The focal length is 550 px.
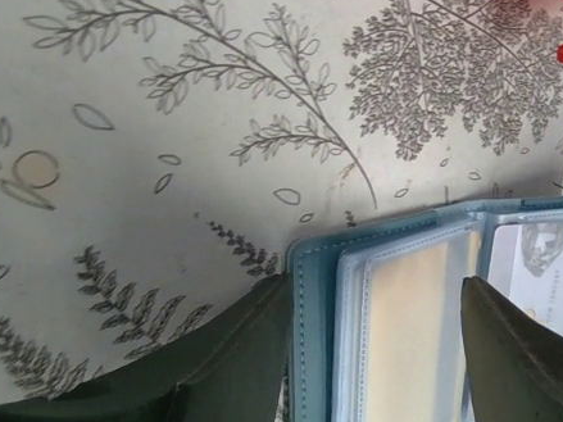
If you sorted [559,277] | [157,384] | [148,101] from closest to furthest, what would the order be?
[157,384], [148,101], [559,277]

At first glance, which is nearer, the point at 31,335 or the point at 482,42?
the point at 31,335

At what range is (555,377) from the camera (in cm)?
7.3

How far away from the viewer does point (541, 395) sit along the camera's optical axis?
6.6 cm

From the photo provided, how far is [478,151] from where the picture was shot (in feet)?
0.625

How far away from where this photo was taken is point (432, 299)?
18.2 centimetres

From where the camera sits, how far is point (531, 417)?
0.069m

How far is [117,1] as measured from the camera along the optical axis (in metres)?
0.113

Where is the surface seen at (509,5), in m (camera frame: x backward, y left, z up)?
(-0.181, -0.079, 0.072)

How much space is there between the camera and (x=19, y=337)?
11.9 cm

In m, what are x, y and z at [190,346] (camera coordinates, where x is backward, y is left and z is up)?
(-0.097, 0.015, -0.023)

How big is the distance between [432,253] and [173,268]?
0.084m

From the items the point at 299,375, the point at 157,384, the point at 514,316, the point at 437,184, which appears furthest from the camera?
the point at 437,184

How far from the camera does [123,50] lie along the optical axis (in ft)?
0.382

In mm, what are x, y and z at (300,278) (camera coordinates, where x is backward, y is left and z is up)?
(-152, -6, -18)

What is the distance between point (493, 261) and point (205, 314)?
105 mm

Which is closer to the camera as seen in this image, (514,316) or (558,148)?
(514,316)

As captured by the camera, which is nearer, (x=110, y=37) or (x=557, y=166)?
(x=110, y=37)

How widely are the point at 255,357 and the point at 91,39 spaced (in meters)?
0.068

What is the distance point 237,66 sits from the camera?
0.429 feet

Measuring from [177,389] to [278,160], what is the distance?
0.078m

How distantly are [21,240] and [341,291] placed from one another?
7.9 centimetres

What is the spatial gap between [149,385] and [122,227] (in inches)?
2.06
